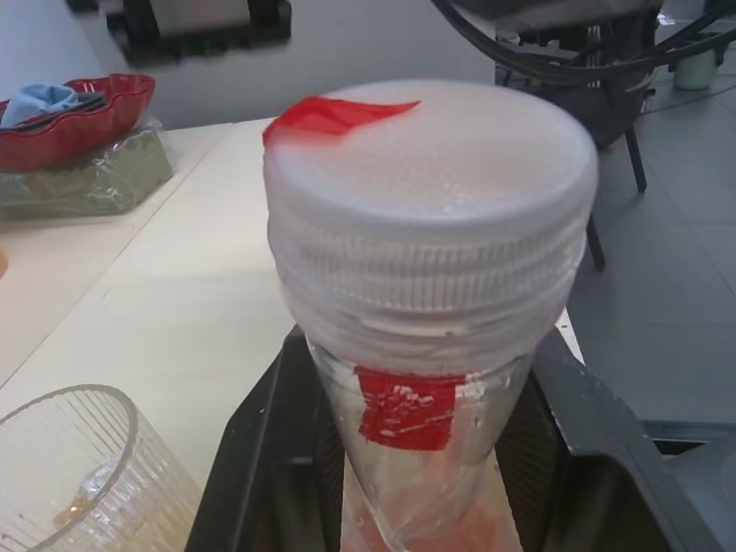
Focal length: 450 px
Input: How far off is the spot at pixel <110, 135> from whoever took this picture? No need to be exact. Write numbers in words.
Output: Four hundred eighty-five millimetres
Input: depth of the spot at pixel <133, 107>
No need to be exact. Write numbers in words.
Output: Five hundred four millimetres
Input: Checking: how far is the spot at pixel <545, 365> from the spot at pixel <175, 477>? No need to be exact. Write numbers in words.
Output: One hundred fifty-five millimetres
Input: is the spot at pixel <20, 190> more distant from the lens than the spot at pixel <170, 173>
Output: No
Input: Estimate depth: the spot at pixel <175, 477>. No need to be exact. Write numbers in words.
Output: One hundred sixty-seven millimetres
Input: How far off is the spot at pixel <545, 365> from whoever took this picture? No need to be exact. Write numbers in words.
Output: Sixty-four millimetres
